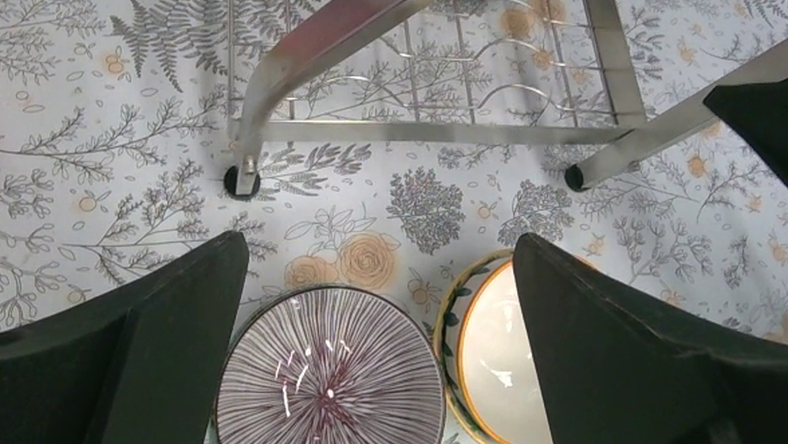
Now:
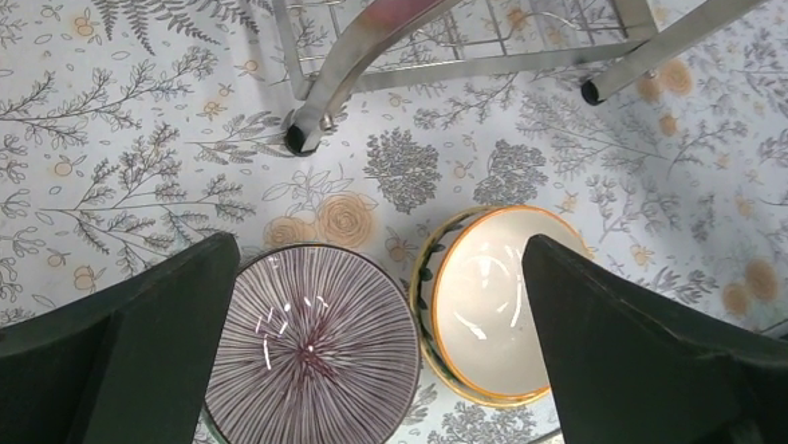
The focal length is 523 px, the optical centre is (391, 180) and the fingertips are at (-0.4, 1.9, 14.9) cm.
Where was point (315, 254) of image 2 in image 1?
[338, 296]
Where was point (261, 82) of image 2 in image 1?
[286, 120]
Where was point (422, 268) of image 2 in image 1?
[446, 313]
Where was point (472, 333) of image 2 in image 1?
[498, 380]
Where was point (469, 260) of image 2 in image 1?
[495, 305]
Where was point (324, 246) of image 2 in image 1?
[347, 288]
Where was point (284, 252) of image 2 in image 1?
[307, 294]
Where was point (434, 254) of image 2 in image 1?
[460, 298]
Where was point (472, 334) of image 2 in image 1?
[498, 382]
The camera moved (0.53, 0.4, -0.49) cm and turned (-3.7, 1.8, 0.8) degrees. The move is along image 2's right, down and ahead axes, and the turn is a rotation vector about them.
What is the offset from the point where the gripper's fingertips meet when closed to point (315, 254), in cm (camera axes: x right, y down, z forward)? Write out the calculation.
Same point in image 1: (338, 296)
Lens distortion: small
With the camera's turn undone = (338, 296) rotated by (3.7, -1.8, -0.8) degrees = (323, 262)
Disparity in x = 323 - 315 = 8 px, too small to triangulate
Depth by eye: about 28.2 cm
Right of the camera = (x - centre x) * depth / focal length = (315 - 391) * 28.2 / 523 = -4.1 cm
Down from the camera = (y - centre y) * depth / focal length = (254 - 180) * 28.2 / 523 = 4.0 cm
Offset = (right, down, depth) - fingertips = (-4.1, 4.0, 28.2) - (-0.4, 1.9, 14.9) = (-3.7, 2.1, 13.3) cm
Between the fingers? no
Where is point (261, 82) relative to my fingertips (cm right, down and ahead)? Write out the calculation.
Same point in image 1: (286, 120)
Lens distortion: small
With the camera's turn undone = (286, 120) rotated by (3.7, -1.8, -0.8) degrees = (267, 87)
Disparity in x = 267 - 261 = 6 px, too small to triangulate
Depth by eye: about 36.4 cm
Right of the camera = (x - centre x) * depth / focal length = (261 - 391) * 36.4 / 523 = -9.0 cm
Down from the camera = (y - centre y) * depth / focal length = (82 - 180) * 36.4 / 523 = -6.8 cm
Offset = (right, down, depth) - fingertips = (-9.0, -6.8, 36.4) - (-0.4, 1.9, 14.9) = (-8.6, -8.7, 21.5) cm
Between the fingers? no
